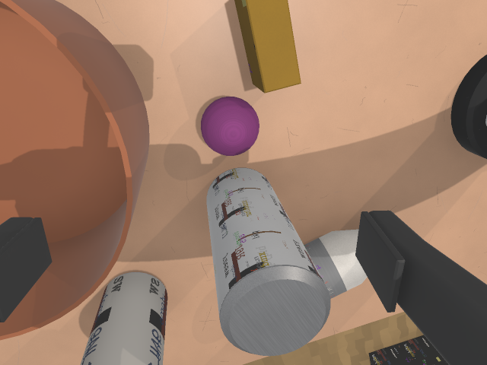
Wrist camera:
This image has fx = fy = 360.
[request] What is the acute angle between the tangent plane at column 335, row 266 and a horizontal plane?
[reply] 34°
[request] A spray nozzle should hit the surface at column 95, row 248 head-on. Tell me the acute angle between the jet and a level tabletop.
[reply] 1°
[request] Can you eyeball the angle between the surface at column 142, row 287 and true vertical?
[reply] 0°
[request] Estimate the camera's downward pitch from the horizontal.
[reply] 66°
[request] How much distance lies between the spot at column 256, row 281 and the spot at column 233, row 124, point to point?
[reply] 10 cm
